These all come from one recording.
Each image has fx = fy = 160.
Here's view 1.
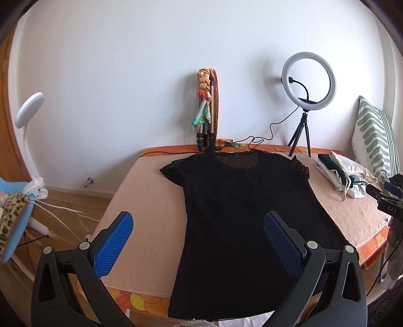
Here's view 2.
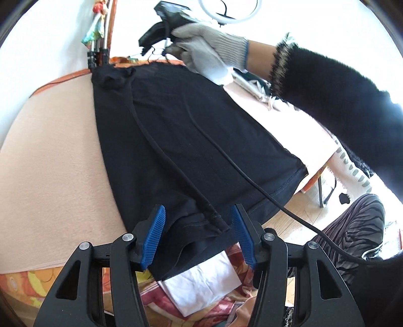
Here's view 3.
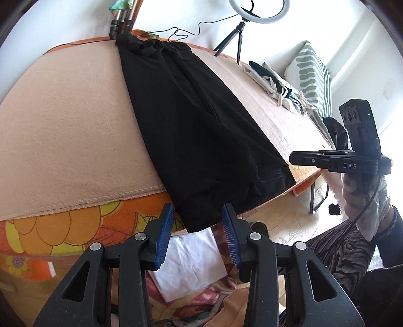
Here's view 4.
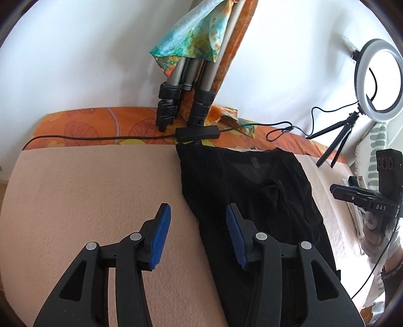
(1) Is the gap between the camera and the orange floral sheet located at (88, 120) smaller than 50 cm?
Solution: Yes
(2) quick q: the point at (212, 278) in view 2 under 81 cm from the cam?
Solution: Yes
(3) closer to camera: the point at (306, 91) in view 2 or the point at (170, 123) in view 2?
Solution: The point at (306, 91) in view 2
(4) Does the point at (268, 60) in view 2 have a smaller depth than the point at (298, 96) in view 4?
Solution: Yes
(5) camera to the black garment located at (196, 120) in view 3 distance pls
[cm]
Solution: 19.7 cm
